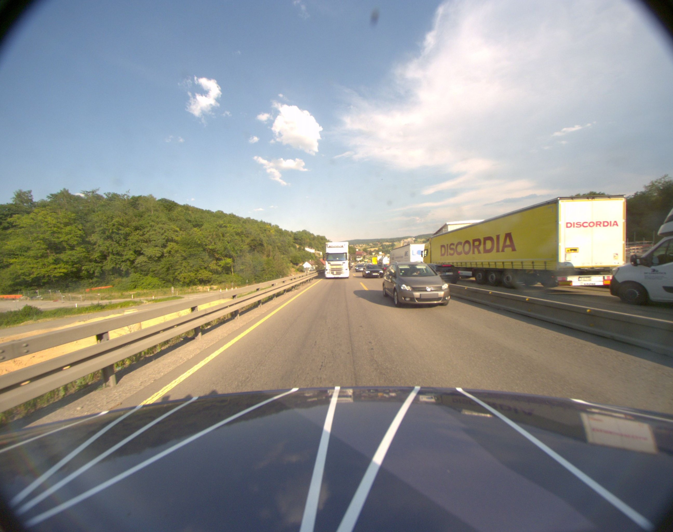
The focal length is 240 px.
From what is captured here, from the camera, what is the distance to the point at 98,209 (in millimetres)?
77090

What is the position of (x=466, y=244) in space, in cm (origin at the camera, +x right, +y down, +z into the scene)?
(898, -171, 1644)

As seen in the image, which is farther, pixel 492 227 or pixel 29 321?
pixel 29 321

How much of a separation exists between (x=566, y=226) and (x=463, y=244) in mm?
7467

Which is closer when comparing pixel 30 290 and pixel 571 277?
pixel 571 277

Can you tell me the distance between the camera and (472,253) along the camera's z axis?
616 inches

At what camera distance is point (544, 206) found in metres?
10.1

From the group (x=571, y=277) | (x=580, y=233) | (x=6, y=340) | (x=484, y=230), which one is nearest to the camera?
(x=580, y=233)

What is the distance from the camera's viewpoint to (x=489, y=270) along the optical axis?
14.1 meters

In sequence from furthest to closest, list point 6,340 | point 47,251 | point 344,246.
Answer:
point 47,251 > point 6,340 > point 344,246

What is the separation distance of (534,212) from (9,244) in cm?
12467

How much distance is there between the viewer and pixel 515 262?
11843 mm

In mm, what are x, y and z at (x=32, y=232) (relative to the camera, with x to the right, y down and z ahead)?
(-82685, -9748, 63919)

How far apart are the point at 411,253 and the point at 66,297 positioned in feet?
296

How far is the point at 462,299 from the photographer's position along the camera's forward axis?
9502 millimetres

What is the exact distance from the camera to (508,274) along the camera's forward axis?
1238cm

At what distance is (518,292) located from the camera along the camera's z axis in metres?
11.8

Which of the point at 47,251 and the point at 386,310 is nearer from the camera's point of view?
the point at 386,310

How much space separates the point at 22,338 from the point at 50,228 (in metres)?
53.2

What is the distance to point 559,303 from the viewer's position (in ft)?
28.9

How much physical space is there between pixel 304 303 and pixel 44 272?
93.0 metres

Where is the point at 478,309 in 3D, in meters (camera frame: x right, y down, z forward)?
(4.86, 1.40, 8.16)

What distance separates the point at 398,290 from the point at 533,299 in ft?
20.0
